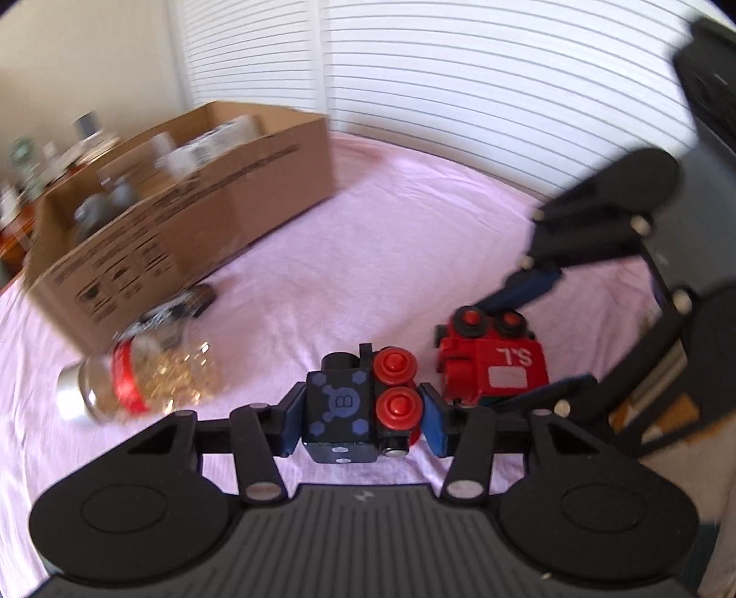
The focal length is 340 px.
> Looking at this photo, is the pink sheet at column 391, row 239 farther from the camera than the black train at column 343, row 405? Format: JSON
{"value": true}
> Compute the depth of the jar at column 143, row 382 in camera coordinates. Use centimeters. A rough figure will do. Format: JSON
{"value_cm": 13}
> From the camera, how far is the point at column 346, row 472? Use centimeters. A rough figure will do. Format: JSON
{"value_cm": 14}
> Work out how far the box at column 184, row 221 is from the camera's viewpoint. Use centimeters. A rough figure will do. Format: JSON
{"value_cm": 19}
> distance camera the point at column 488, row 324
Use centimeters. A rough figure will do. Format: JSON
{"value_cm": 16}
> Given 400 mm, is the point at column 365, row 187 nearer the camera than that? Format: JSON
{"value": true}
